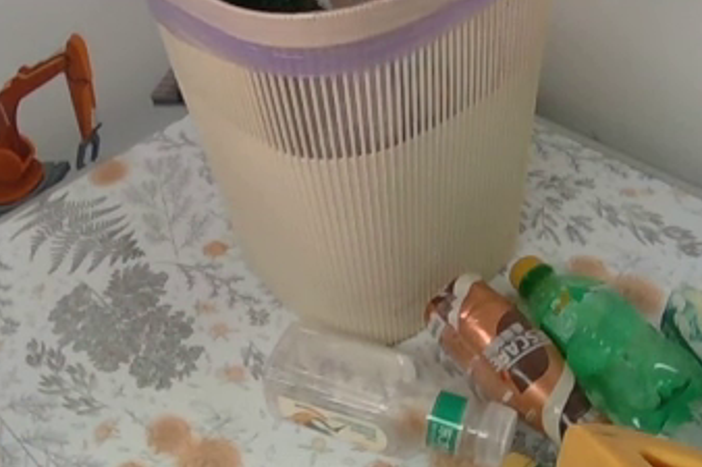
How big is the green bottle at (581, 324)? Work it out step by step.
Real size ≈ 16.0 cm
Edge pixels: (514, 265), (690, 421)
Apparent size = √((690 − 514)² + (421 − 265)²) = 235 px
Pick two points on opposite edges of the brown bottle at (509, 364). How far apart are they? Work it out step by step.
Real size ≈ 5.8 cm
Edge pixels: (478, 391), (545, 336)
Apparent size = √((545 − 478)² + (391 − 336)²) = 87 px
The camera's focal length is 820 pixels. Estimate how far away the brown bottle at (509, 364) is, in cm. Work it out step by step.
Distance = focal length × real size / apparent size = 820 × 5.8 / 87 = 54.7 cm
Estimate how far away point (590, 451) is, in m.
0.085
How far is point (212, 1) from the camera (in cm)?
43.6
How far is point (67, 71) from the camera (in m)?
0.879
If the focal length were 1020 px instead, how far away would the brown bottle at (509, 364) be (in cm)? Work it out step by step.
Distance = focal length × real size / apparent size = 1020 × 5.8 / 87 = 68.0 cm
